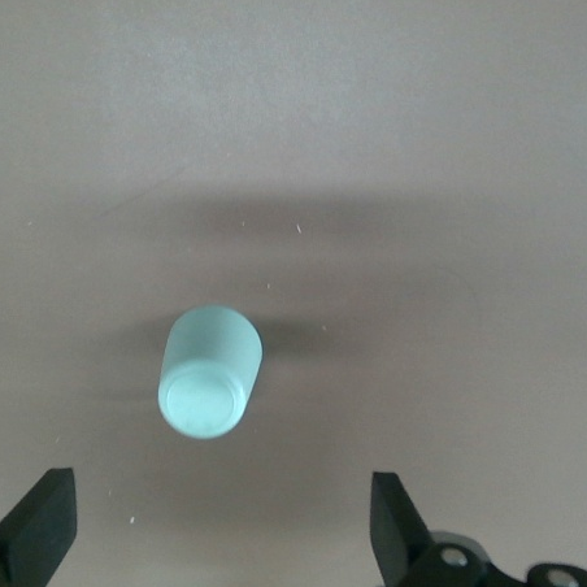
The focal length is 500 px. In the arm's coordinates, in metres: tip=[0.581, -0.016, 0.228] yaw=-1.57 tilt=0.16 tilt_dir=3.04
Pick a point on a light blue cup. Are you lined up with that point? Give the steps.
Light blue cup: pixel (213, 344)
Spot straight below the gripper: (249, 297)
Gap right in the image ≈ -0.022 m
Gap up in the image ≈ -0.016 m
Image right, in the arm's axes = (cos(yaw), sin(yaw)) = (cos(-1.57), sin(-1.57)) = (0.001, -1.000)
Image up, in the arm's axes = (-sin(yaw), cos(yaw)) = (1.000, 0.001)
Move = gap right · image right + gap up · image up = -0.022 · (0.001, -1.000) + (-0.016) · (1.000, 0.001) = (-0.016, 0.022) m
New position = tip + move = (0.581, -0.016) + (-0.016, 0.022) = (0.565, 0.006) m
Length of the move = √((-0.016)² + 0.022²) = 0.027 m
Lined up (within 0.02 m)? 0.027 ≥ 0.02, so no
